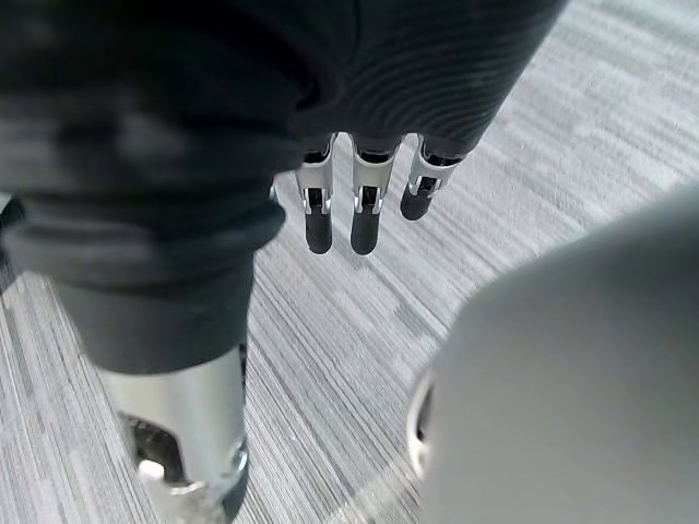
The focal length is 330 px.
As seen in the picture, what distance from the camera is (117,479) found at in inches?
25.97

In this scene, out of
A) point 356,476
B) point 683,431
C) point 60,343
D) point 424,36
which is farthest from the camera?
point 60,343

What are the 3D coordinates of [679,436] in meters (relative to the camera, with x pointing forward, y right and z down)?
(0.133, 0.140, 0.067)

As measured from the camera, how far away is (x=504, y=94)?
0.238 ft

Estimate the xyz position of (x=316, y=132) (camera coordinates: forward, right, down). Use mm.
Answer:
(77, -6, -33)

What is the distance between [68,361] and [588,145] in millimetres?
1185

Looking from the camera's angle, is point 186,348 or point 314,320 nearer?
point 186,348

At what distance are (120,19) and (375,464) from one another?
0.57 m

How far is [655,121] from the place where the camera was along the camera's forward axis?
0.52m

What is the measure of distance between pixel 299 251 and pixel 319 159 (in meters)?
0.57

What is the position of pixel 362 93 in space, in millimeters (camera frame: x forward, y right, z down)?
(65, 4, -35)

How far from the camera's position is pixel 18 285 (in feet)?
3.16

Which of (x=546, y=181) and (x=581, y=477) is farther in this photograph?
(x=546, y=181)

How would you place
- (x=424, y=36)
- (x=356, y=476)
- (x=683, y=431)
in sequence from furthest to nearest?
(x=356, y=476), (x=683, y=431), (x=424, y=36)

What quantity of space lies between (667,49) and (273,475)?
984mm

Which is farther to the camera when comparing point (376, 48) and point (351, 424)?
point (351, 424)

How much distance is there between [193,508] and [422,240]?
564 millimetres

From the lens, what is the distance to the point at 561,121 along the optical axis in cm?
56.9

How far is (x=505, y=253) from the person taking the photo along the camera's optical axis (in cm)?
53.6

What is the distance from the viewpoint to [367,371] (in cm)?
55.3

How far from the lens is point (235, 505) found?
72mm

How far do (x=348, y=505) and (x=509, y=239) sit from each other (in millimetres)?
488

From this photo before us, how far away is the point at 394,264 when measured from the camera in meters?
0.59
